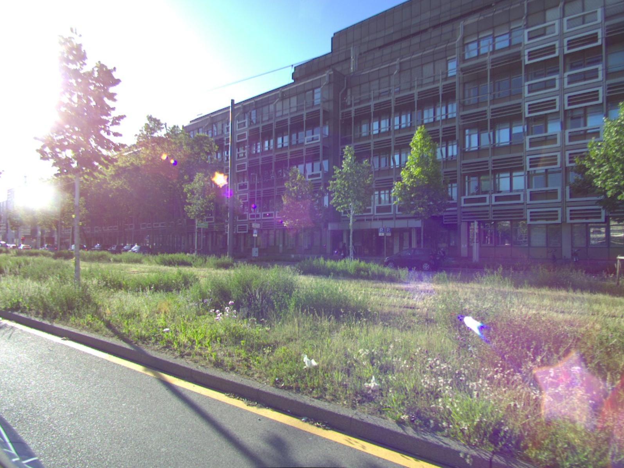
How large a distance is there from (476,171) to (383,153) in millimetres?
11493

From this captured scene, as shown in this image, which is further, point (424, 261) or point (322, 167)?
point (322, 167)

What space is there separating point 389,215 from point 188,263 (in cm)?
2379

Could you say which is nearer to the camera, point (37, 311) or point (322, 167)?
point (37, 311)

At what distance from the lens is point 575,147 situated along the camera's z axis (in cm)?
2819

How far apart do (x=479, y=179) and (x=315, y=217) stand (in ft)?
48.1

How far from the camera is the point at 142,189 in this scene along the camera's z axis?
155 ft

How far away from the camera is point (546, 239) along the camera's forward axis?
3019 centimetres

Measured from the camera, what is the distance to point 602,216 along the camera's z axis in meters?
28.0

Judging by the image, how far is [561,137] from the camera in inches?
1127

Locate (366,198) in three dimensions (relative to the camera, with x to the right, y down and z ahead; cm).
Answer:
(268, -168, 1915)

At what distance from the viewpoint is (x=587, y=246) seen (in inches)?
1119

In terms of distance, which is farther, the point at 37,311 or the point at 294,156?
the point at 294,156

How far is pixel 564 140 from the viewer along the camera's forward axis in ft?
93.6

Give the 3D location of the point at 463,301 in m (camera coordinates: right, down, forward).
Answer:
(3.30, 1.44, 8.56)

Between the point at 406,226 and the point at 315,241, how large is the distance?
13.7 metres

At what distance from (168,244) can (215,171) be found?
81.4 ft

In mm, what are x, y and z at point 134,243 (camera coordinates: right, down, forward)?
(-36443, 1928, 79329)

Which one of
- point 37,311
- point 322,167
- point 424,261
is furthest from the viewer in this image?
point 322,167

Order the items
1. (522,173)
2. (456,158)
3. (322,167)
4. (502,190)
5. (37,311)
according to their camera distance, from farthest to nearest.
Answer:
(322,167), (456,158), (502,190), (522,173), (37,311)

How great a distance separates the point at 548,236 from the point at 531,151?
21.1ft

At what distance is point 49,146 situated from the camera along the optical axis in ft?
28.5

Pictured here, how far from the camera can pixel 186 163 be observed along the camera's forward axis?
47.4 m
